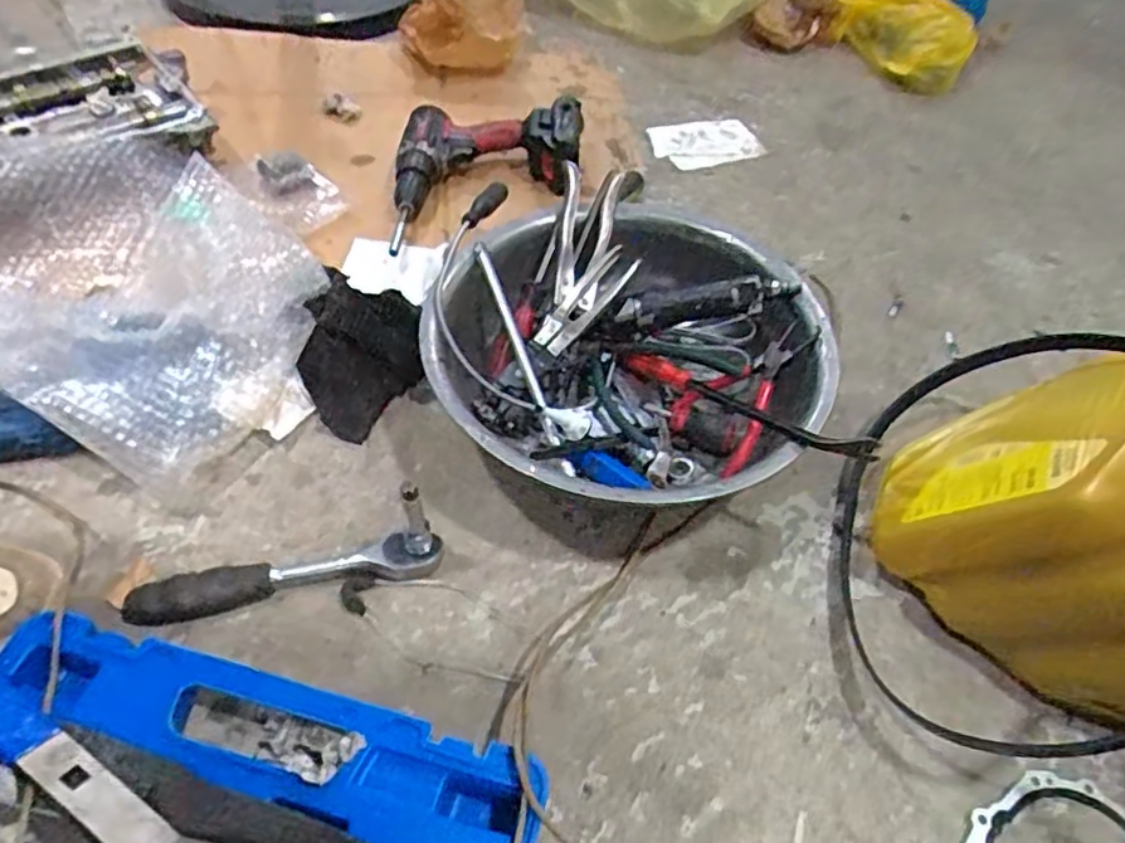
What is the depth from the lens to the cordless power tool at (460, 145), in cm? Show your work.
Opposite edges: (394, 163), (578, 163)
Physical size parallel to the image plane ≈ 22.4 cm
Size in pixels = 578 − 394 = 184 px
Focal length ≈ 750 px
Depth = focal length × physical size ÷ size in pixels = 750 × 22.4 ÷ 184 = 91.3 cm
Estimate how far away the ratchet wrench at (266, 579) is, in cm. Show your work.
Opposite edges: (123, 622), (423, 508)
Physical size parallel to the image plane ≈ 25.5 cm
Size in pixels = √((423 − 123)² + (622 − 508)²) = 321 px
Depth = focal length × physical size ÷ size in pixels = 750 × 25.5 ÷ 321 = 59.6 cm
